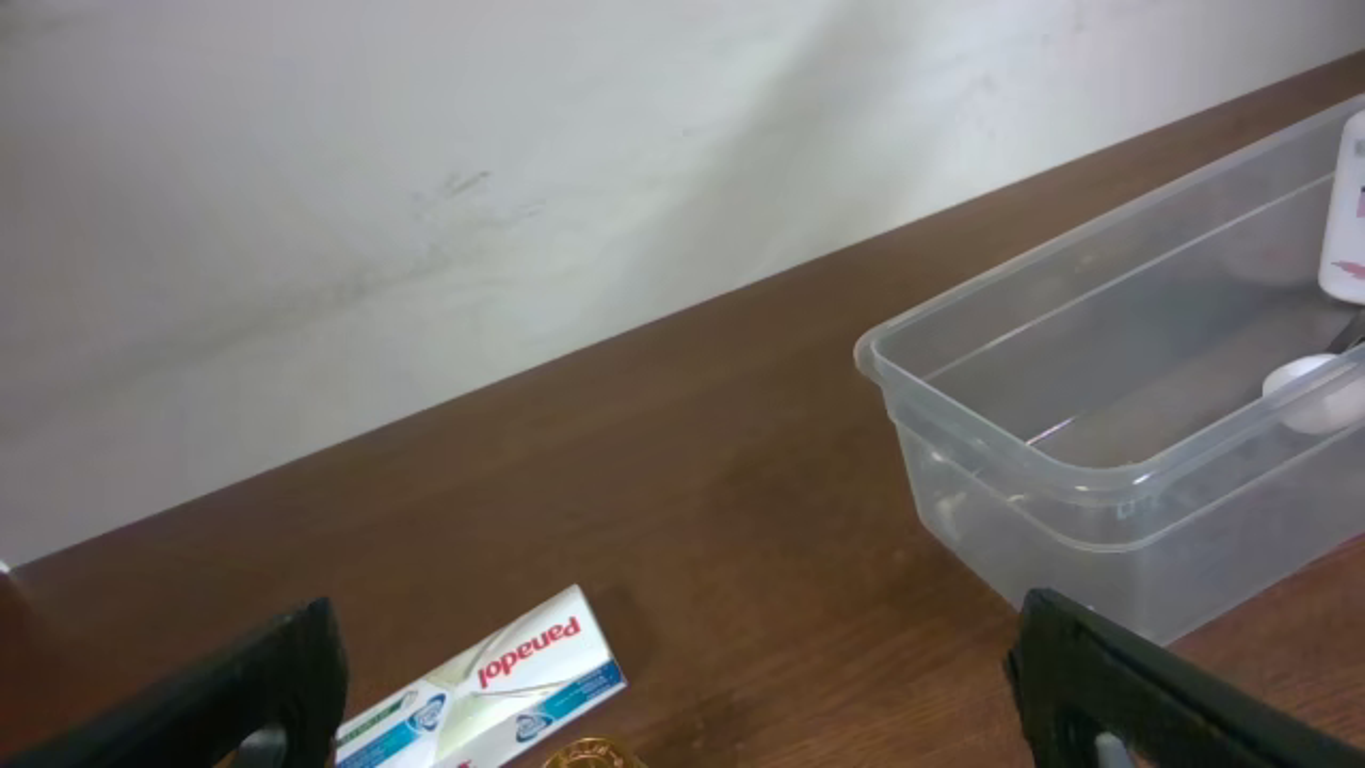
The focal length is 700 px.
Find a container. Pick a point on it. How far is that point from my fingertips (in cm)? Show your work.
Where the fingertips would meet: pixel (677, 632), depth ~ 9.5 cm
Container: pixel (1120, 483), depth ~ 19.3 cm
Ahead = object depth - fingertip depth = 19.3 - 9.5 = 9.8 cm
Right of the fingertips ~ 12.4 cm
Down from the fingertips ~ -0.7 cm
Total distance = sqrt(ahead**2 + right**2 + down**2) = sqrt(9.8**2 + 12.4**2 + (-0.7)**2) = 15.8 cm
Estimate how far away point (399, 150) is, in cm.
53.1
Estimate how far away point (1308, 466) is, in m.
0.230
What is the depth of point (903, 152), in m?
0.612
